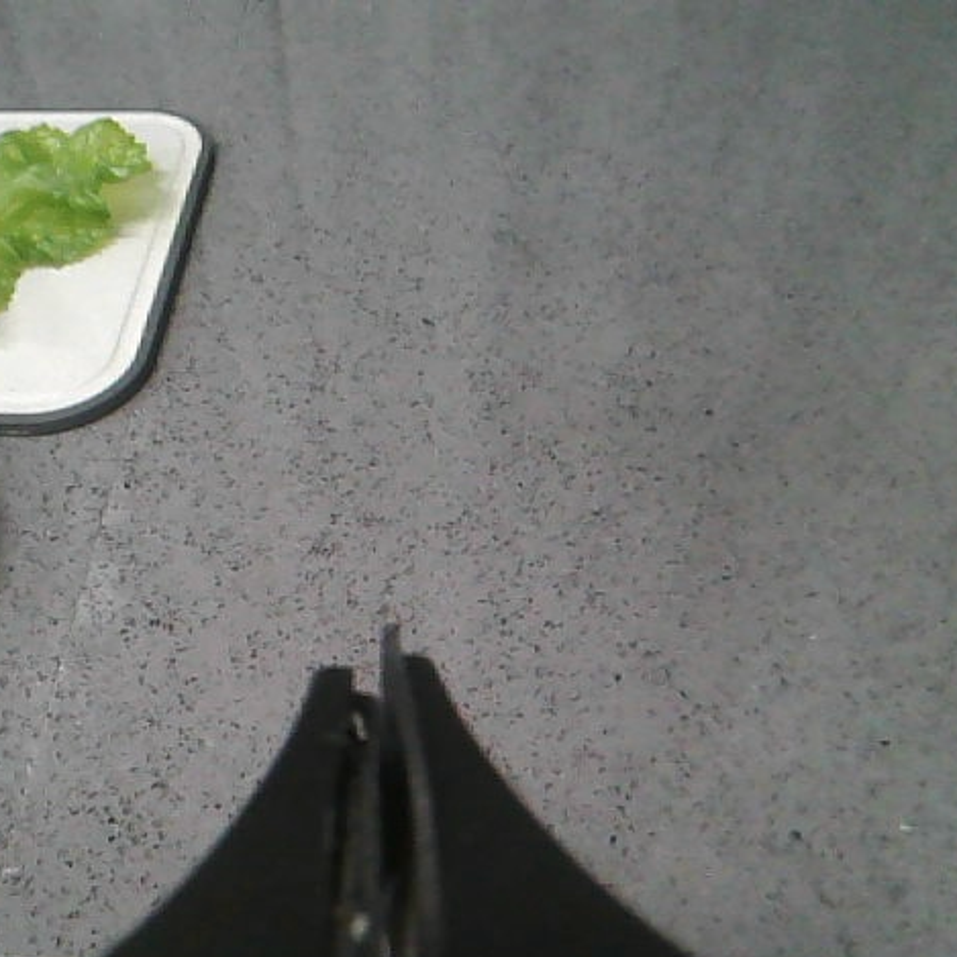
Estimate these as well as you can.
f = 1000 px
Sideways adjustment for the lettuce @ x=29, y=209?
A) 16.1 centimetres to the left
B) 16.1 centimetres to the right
A
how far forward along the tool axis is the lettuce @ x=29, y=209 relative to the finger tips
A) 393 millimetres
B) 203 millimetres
A
